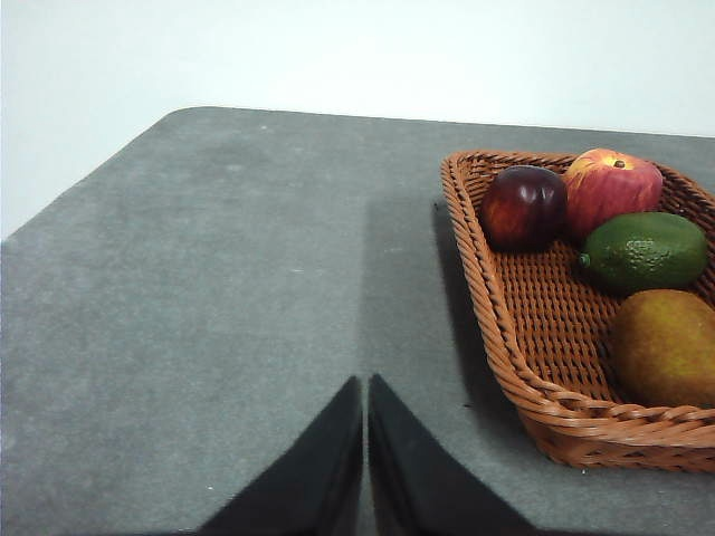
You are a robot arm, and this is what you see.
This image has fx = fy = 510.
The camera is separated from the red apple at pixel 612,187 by 35.7 centimeters.
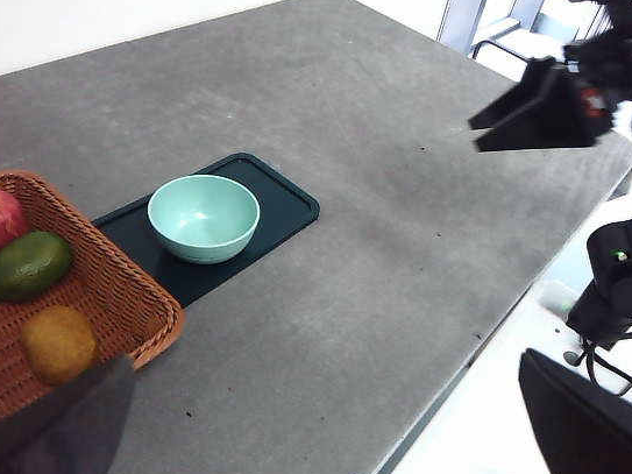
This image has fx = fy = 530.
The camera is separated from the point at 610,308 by 55.9 centimeters.
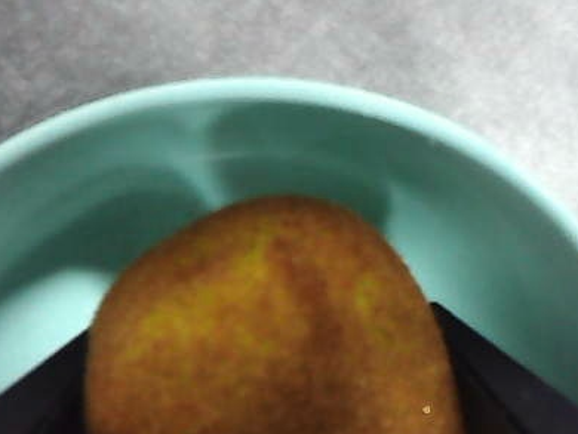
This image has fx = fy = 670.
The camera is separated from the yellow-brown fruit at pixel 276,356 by 8.4 centimeters.
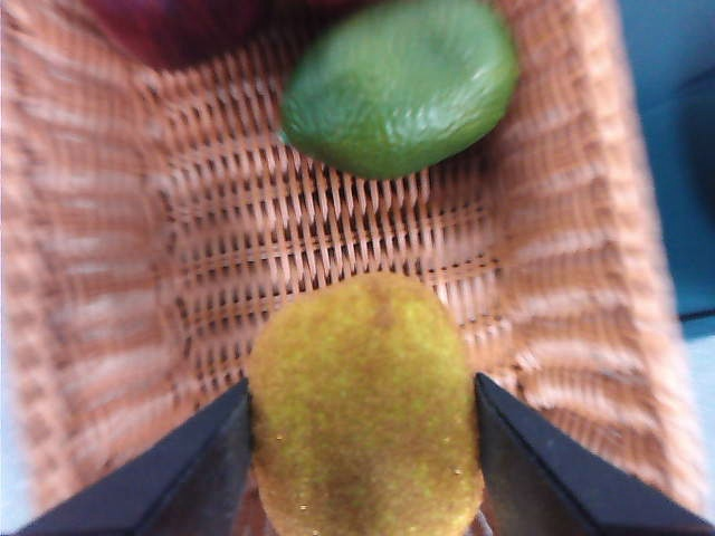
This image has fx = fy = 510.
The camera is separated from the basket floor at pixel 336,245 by 20.5 centimeters.
